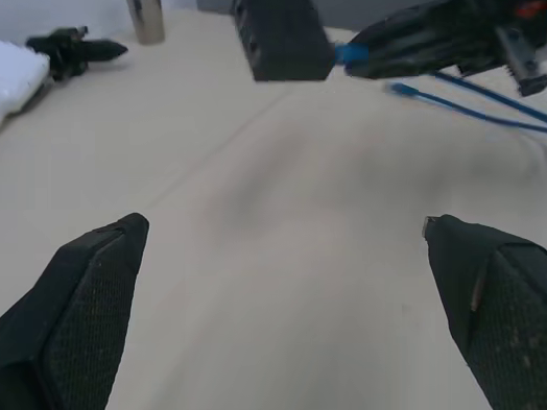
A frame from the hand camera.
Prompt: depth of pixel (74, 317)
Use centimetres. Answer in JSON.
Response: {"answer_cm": 6.3}

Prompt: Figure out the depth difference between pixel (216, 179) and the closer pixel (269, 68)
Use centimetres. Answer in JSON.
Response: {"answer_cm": 16.9}

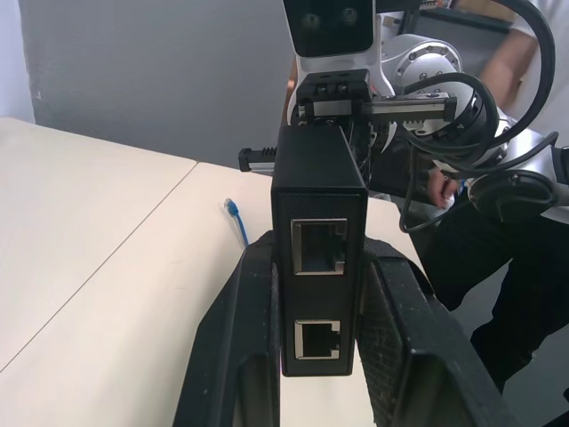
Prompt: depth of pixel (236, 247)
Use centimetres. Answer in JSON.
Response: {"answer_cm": 44.4}

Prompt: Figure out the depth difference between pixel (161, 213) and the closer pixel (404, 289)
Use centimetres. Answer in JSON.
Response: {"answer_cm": 41.2}

